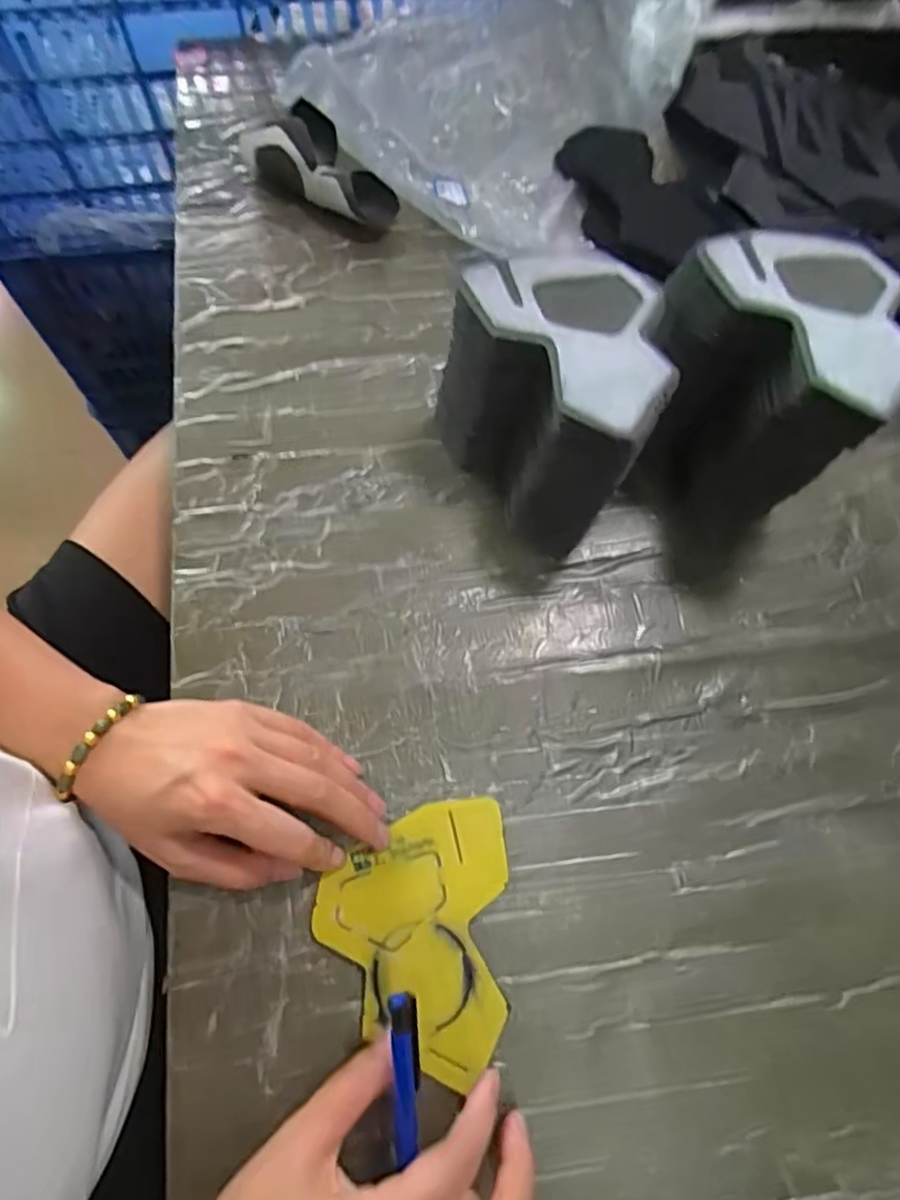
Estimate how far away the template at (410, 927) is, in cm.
33.4
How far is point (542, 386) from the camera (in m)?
0.343
